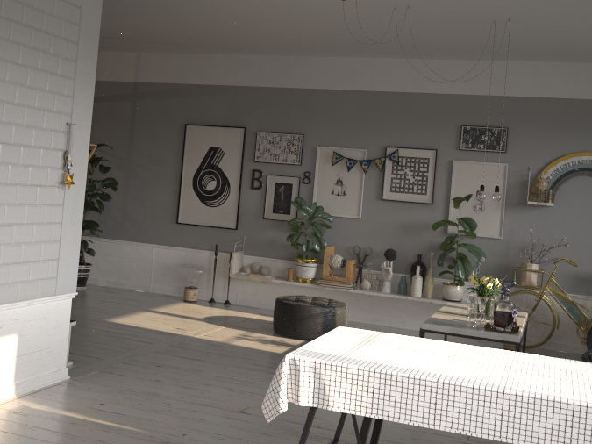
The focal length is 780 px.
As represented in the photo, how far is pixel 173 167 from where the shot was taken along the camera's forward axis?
9.61 metres

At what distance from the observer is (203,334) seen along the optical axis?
7347mm

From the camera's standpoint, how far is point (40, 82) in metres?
4.75

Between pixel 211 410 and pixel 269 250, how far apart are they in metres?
4.32

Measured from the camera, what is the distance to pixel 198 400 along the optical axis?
17.0 ft

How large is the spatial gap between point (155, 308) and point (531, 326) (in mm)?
4023

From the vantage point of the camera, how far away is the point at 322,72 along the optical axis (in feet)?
29.4

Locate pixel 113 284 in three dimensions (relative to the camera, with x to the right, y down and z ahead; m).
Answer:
(-2.32, 0.79, 9.88)

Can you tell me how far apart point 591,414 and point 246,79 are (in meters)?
7.15

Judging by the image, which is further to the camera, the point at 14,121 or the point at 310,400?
the point at 14,121

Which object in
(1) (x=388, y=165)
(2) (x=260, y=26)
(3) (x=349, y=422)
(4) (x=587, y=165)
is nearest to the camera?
(3) (x=349, y=422)

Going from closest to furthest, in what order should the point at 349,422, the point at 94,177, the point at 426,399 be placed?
1. the point at 426,399
2. the point at 349,422
3. the point at 94,177

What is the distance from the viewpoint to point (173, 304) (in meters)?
8.90

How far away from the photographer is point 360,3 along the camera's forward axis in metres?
6.30

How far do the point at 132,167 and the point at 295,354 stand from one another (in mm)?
7109

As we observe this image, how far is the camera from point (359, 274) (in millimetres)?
8835

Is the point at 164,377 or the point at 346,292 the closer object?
the point at 164,377

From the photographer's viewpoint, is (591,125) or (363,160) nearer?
(591,125)

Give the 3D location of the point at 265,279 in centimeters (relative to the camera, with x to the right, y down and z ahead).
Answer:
(-35, 65, 891)

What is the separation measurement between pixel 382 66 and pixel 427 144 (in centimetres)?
103

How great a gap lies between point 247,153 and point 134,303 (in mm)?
2185

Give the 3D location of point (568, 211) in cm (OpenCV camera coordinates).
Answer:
(284, -11, 814)

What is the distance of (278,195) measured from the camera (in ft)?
30.0
